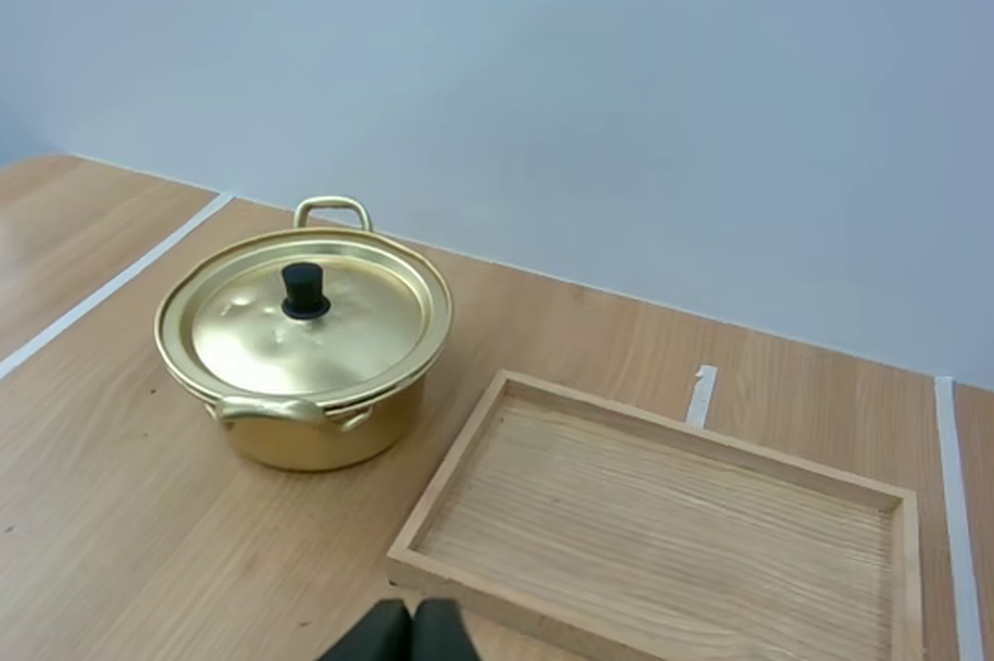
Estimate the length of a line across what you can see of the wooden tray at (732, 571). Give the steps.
Physical size ≈ 25.6 cm
Edge pixels: (445, 461), (920, 638)
Apparent size = sqrt((920 - 445)^2 + (638 - 461)^2) = 507 px
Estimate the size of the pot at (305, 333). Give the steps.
Physical size ≈ 15.2 cm
Edge pixels: (237, 245), (401, 436)
Apparent size = sqrt((401 - 237)^2 + (436 - 245)^2) = 252 px
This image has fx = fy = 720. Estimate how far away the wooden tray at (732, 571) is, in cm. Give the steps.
Depth = focal length * physical size / apparent size = 720 * 25.6 / 507 = 36.4 cm
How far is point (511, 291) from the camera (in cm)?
53.8
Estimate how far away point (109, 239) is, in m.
0.54
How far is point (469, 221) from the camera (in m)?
0.58
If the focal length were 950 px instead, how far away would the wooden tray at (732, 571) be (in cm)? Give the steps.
Depth = focal length * physical size / apparent size = 950 * 25.6 / 507 = 48.0 cm
